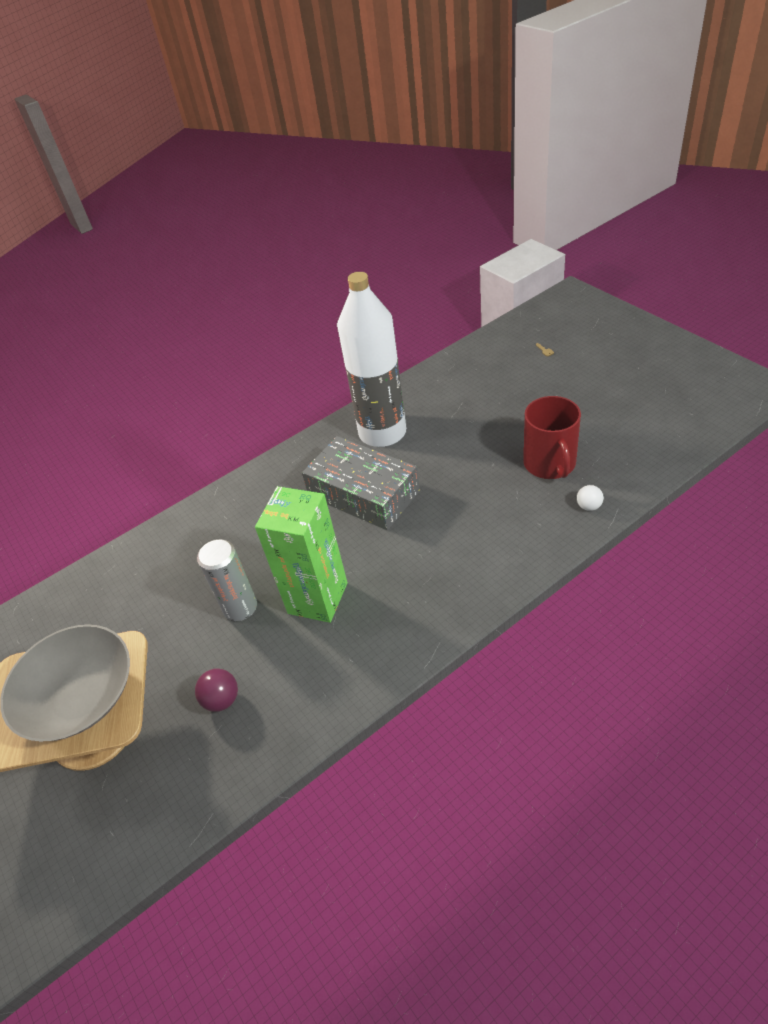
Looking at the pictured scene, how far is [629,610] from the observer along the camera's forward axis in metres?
1.988

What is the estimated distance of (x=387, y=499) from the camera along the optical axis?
1.157 meters

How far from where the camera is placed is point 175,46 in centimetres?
438.6

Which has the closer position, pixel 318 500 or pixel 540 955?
pixel 318 500

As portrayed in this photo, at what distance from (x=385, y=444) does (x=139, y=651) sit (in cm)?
56.3

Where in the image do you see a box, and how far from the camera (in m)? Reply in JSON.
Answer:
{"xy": [302, 553], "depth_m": 0.971}

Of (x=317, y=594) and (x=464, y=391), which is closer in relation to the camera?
(x=317, y=594)

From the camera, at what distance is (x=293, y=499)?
98.4cm

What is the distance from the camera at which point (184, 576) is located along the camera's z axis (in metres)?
1.179

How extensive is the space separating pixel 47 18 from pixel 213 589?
402.1 centimetres

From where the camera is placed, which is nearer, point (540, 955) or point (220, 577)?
point (220, 577)

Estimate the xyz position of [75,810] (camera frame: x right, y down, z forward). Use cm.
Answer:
(-39.1, 37.8, 94.2)

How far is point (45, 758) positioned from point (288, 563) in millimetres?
374

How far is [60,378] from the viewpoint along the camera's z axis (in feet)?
9.978

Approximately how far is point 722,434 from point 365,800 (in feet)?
3.671

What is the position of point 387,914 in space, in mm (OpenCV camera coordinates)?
(7, 848, 1564)

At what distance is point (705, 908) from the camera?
1502 mm

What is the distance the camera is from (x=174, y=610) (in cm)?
113.6
